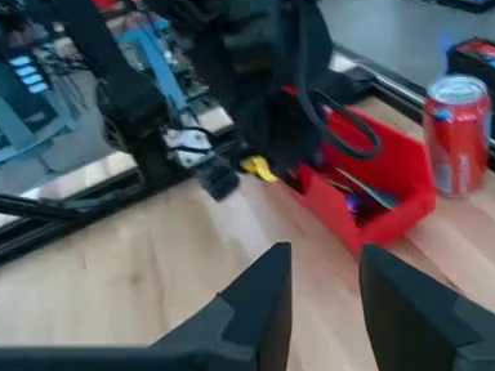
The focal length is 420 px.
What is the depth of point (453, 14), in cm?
324.7
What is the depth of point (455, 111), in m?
0.411
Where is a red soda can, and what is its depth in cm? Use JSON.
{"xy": [459, 102], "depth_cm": 40.8}
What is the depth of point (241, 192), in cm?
58.4
